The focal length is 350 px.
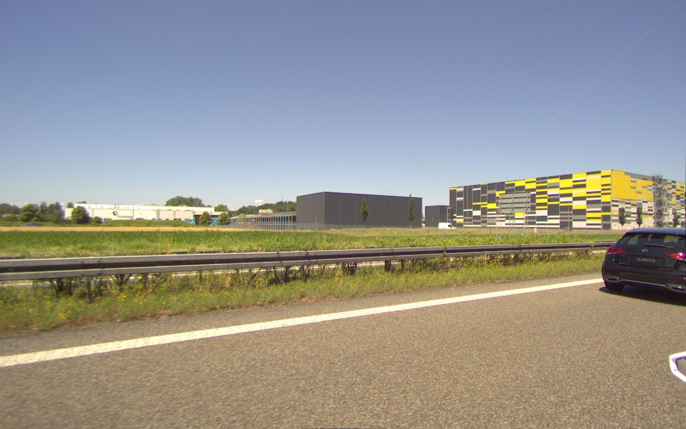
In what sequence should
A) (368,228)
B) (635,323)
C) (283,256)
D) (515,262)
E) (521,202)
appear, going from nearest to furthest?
(635,323), (283,256), (515,262), (521,202), (368,228)

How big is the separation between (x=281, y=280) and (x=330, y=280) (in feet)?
3.63

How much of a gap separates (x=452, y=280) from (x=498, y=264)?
9.77 feet

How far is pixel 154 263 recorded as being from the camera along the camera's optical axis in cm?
631

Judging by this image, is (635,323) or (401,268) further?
(401,268)

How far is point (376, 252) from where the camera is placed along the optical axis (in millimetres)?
8914

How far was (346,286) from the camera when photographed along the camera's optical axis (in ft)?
23.0

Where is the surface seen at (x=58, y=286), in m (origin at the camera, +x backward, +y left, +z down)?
(-6.76, 5.52, 1.28)

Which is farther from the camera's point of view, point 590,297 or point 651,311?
point 590,297

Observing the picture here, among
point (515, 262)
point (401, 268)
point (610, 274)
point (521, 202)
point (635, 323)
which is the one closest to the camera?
point (635, 323)

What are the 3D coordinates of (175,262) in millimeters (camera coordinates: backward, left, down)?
(-6537, 3162, 813)

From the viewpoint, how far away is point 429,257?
9.66 metres

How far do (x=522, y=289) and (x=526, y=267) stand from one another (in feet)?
10.5

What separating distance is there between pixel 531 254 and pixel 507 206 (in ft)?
122

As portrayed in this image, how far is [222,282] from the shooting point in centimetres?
734

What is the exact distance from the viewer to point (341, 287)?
710 centimetres

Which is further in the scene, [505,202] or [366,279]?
[505,202]

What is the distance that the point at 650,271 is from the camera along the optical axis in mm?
5380

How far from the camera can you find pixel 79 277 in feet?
20.2

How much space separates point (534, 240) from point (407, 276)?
6355 millimetres

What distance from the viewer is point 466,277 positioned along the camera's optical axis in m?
8.60

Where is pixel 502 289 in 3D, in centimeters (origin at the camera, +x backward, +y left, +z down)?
(-750, -335, 148)

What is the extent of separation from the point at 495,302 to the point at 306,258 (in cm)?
393
